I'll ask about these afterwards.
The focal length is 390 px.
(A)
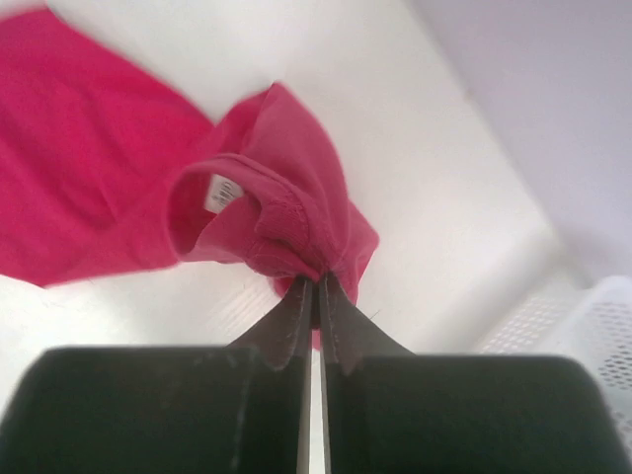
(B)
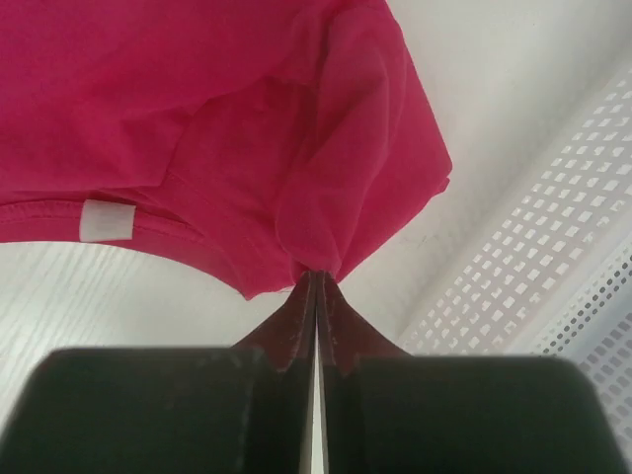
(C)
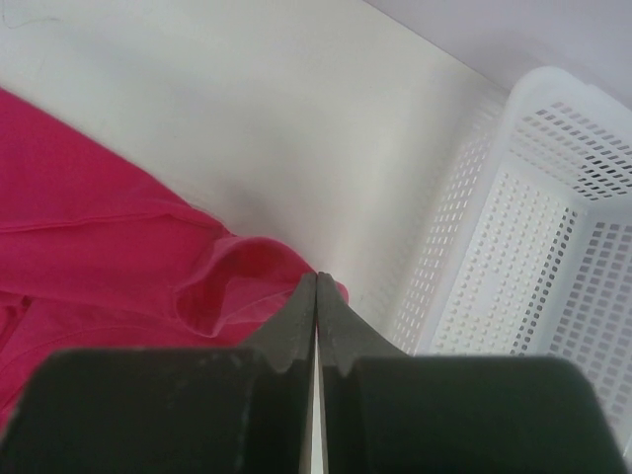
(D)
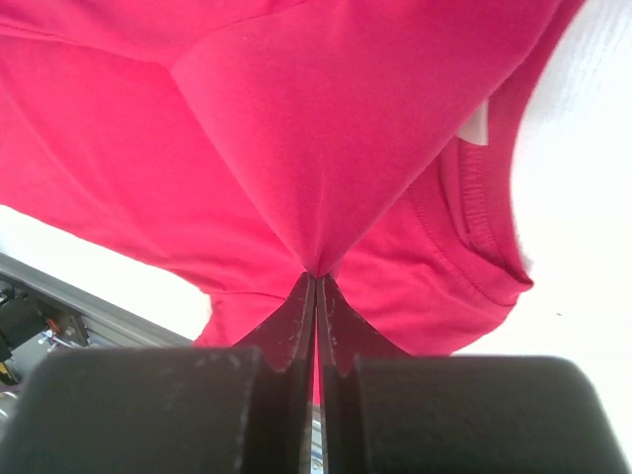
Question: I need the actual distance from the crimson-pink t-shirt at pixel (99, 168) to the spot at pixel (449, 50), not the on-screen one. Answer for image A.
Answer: 38.2 cm

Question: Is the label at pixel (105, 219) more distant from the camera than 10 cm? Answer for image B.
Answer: Yes

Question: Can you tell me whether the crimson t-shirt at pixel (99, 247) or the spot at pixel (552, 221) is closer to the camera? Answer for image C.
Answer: The crimson t-shirt at pixel (99, 247)

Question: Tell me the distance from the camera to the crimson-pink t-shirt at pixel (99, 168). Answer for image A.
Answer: 34.8 cm

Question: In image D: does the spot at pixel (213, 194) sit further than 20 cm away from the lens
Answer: Yes

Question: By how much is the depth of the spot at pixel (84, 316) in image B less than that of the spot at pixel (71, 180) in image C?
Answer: 5.1 cm

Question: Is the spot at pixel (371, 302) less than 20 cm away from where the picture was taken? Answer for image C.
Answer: No

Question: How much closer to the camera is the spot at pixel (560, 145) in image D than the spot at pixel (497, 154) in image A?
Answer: 27.3 cm

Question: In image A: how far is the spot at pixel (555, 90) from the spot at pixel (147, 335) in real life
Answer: 45.1 cm

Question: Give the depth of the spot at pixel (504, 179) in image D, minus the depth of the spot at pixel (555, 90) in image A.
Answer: -15.4 cm

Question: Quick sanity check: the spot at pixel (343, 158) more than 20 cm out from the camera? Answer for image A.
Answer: Yes

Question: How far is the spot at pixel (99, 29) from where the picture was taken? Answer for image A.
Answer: 34.7 cm

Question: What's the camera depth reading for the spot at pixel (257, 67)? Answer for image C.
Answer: 33.1 cm

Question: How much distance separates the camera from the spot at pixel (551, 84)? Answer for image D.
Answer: 17.7 cm

